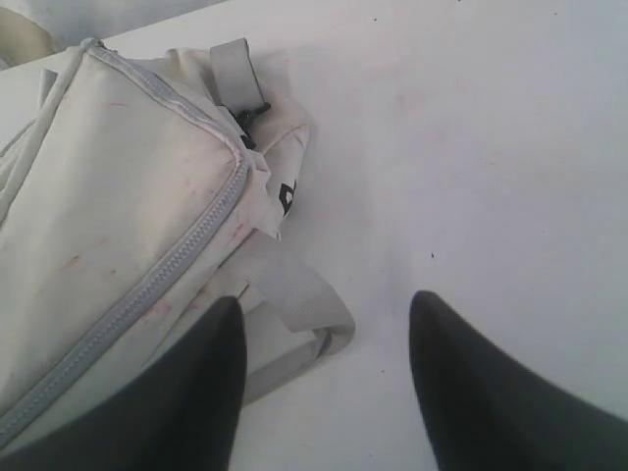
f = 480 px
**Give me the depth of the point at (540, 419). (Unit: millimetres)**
65 mm

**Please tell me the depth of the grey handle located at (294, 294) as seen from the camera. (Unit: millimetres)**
311 mm

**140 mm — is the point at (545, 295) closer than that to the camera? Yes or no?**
no

